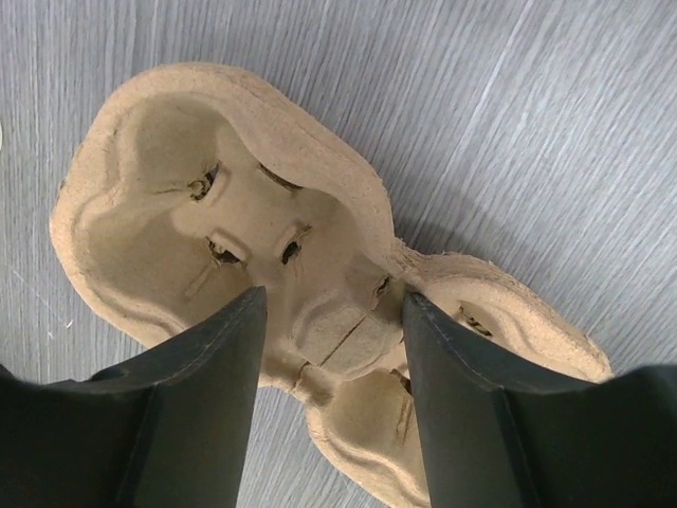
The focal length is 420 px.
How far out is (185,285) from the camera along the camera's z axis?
16.5 centimetres

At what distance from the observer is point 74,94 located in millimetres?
186

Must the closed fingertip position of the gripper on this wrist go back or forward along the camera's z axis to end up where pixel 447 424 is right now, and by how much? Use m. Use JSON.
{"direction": "back", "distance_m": 0.058}

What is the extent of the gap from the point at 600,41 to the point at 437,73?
5.9 cm

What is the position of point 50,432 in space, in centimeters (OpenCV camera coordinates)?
(-3.2, 2.0, 4.5)

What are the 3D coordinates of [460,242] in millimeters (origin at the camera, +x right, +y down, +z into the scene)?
(55, -5, 190)

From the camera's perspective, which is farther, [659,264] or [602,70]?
[659,264]

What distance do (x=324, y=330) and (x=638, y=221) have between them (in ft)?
0.464

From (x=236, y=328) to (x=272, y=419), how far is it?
169 millimetres

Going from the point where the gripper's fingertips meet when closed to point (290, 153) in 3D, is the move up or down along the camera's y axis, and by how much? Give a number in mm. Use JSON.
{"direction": "up", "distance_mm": 48}

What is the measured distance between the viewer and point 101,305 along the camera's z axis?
0.150 m

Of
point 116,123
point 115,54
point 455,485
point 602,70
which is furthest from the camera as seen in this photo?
point 115,54

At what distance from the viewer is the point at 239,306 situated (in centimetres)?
12.4

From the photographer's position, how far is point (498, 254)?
0.623 feet

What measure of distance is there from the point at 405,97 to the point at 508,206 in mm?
65

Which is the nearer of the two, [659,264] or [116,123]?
[116,123]

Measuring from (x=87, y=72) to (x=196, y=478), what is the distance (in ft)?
0.590

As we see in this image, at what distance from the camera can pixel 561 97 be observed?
0.523ft

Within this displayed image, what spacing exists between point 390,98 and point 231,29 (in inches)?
2.77

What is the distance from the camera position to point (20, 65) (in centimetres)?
18.4

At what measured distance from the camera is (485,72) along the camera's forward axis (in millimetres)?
159

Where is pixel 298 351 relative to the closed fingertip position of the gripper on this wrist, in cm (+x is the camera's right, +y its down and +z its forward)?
(-1.3, 1.9, 0.6)

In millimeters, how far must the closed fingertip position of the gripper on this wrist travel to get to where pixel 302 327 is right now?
14

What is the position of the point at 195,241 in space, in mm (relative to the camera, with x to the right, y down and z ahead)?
(-61, -5, 175)

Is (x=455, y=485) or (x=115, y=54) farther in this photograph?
(x=115, y=54)

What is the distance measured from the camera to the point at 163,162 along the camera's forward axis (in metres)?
0.146

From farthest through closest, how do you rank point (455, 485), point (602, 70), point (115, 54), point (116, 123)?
point (115, 54), point (602, 70), point (116, 123), point (455, 485)
